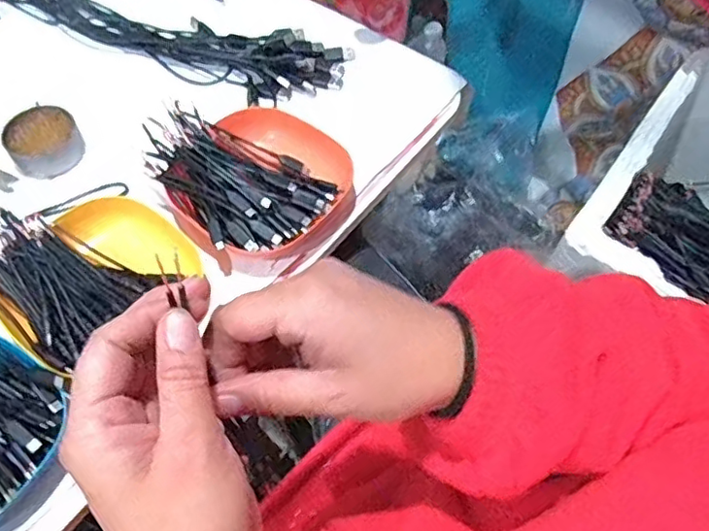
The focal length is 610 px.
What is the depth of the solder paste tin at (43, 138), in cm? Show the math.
Edges: (1, 141), (84, 141)
Real span ≈ 7.5 cm
Apparent span = 84 - 1 = 83 px
Distance from the camera = focal length × real span / apparent span = 610 × 7.5 / 83 = 55.1 cm
